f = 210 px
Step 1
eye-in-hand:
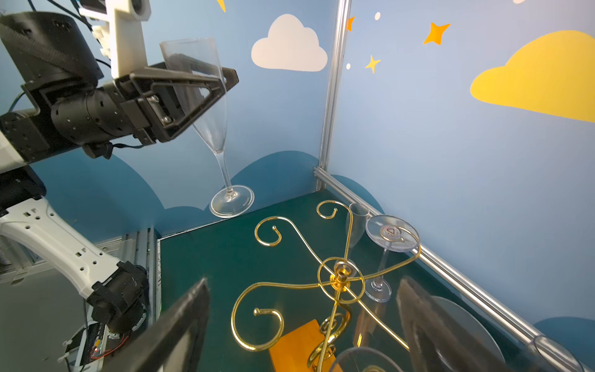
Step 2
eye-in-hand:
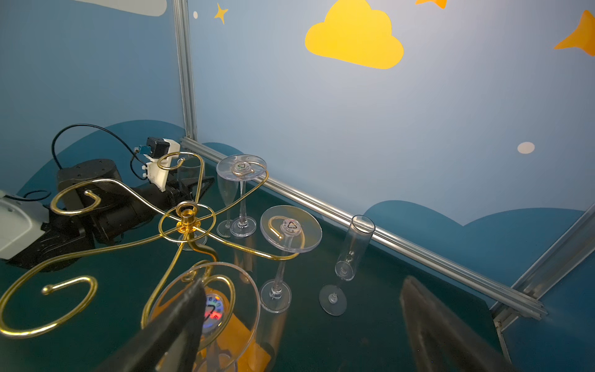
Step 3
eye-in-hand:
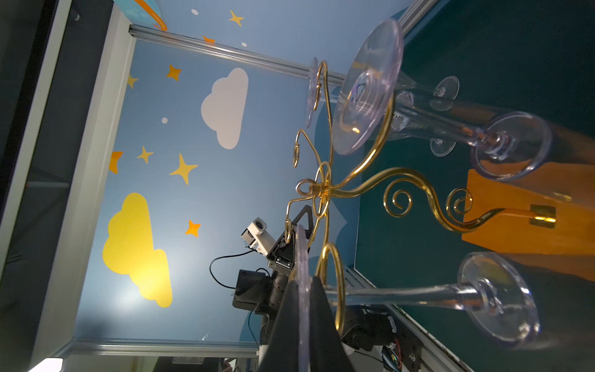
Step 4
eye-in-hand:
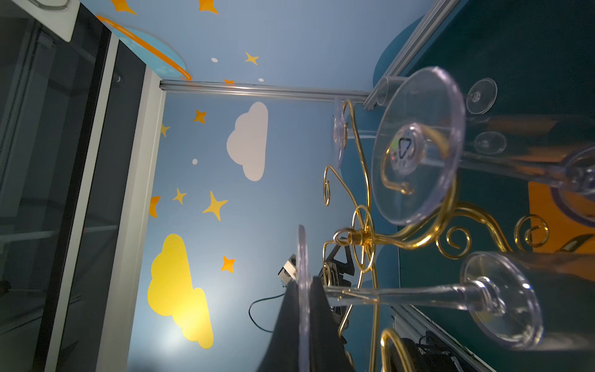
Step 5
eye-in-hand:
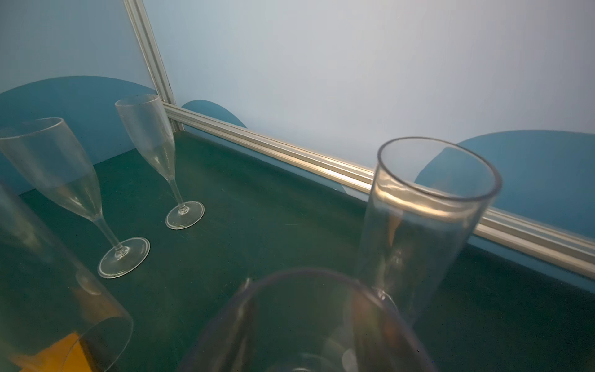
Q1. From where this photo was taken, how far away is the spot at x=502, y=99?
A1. Somewhere near 25.5cm.

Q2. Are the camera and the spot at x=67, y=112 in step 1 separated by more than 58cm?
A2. no

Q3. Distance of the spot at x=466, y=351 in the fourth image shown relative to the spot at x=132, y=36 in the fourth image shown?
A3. About 115.6cm.

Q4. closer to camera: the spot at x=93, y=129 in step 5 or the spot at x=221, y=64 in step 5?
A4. It's the spot at x=221, y=64 in step 5.

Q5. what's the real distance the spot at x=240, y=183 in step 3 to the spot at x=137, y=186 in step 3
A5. I'd say 36.1cm.

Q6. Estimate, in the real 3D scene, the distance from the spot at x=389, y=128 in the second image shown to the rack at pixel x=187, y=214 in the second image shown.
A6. approx 51.1cm

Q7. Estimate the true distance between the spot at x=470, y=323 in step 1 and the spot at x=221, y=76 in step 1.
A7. Estimated: 35.0cm.

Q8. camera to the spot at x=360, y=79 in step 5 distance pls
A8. It's roughly 33.8cm from the lens.

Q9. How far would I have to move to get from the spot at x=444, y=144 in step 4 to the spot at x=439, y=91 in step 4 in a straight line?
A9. Close to 2.1cm.

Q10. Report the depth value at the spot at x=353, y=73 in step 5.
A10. About 34.1cm.

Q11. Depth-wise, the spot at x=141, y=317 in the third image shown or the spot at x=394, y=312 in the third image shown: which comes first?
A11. The spot at x=394, y=312 in the third image shown, it seems.

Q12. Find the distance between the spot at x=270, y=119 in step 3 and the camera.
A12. It's 85.8cm away.

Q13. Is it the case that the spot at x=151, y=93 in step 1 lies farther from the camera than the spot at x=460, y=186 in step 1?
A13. no

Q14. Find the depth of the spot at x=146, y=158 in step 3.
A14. About 76.9cm from the camera.

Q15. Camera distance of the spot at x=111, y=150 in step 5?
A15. Approximately 64.3cm.

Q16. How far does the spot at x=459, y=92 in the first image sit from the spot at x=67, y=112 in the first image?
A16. roughly 73.0cm

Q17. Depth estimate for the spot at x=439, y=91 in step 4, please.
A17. About 8.6cm from the camera.

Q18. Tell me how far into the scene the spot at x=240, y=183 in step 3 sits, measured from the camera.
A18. Roughly 81.8cm.

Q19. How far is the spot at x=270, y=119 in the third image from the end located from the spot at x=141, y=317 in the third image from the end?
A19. Estimated: 81.0cm.

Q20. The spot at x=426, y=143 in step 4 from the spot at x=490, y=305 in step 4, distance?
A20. It's about 10.3cm.

